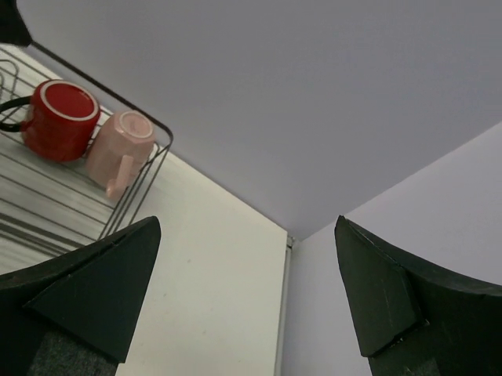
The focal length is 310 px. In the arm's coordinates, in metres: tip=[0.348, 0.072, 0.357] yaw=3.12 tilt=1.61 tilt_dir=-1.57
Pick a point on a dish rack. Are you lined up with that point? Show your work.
Dish rack: at (56, 211)
Going straight down, the gripper lands at: (73, 361)
Error right in the picture ≈ -0.092 m
Error up in the picture ≈ 0.176 m
Picture right, in the arm's axes = (cos(yaw), sin(yaw)) = (cos(3.12), sin(3.12)) = (-1.000, 0.022)
Picture up, in the arm's axes = (-sin(yaw), cos(yaw)) = (-0.022, -1.000)
Move = error right × picture right + error up × picture up = -0.092 × (-1.000, 0.022) + 0.176 × (-0.022, -1.000) = (0.088, -0.178) m
New position = tip + move = (0.348, 0.072) + (0.088, -0.178) = (0.436, -0.106) m
Distance to move = √(0.088² + (-0.178)²) = 0.199 m
Lined up (within 0.02 m)? 0.199 ≥ 0.02, so no
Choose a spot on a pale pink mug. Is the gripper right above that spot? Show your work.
Pale pink mug: at (121, 149)
Going straight down, the gripper lands at: (73, 361)
Error right in the picture ≈ -0.054 m, after correcting for the viewing angle (in raw pixels, the point is right of the landing spot)
Error up in the picture ≈ 0.238 m
Picture right, in the arm's axes = (cos(yaw), sin(yaw)) = (cos(3.12), sin(3.12)) = (-1.000, 0.022)
Picture up, in the arm's axes = (-sin(yaw), cos(yaw)) = (-0.022, -1.000)
Move = error right × picture right + error up × picture up = -0.054 × (-1.000, 0.022) + 0.238 × (-0.022, -1.000) = (0.049, -0.239) m
New position = tip + move = (0.348, 0.072) + (0.049, -0.239) = (0.397, -0.167) m
Distance to move = √(0.049² + (-0.239)²) = 0.244 m
Lined up (within 0.02 m)? 0.244 ≥ 0.02, so no
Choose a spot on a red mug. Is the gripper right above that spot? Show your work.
Red mug: at (58, 125)
Going straight down, the gripper lands at: (73, 361)
Error right in the picture ≈ -0.135 m
Error up in the picture ≈ 0.241 m
Picture right, in the arm's axes = (cos(yaw), sin(yaw)) = (cos(3.12), sin(3.12)) = (-1.000, 0.022)
Picture up, in the arm's axes = (-sin(yaw), cos(yaw)) = (-0.022, -1.000)
Move = error right × picture right + error up × picture up = -0.135 × (-1.000, 0.022) + 0.241 × (-0.022, -1.000) = (0.130, -0.244) m
New position = tip + move = (0.348, 0.072) + (0.130, -0.244) = (0.478, -0.172) m
Distance to move = √(0.130² + (-0.244)²) = 0.276 m
Lined up (within 0.02 m)? 0.276 ≥ 0.02, so no
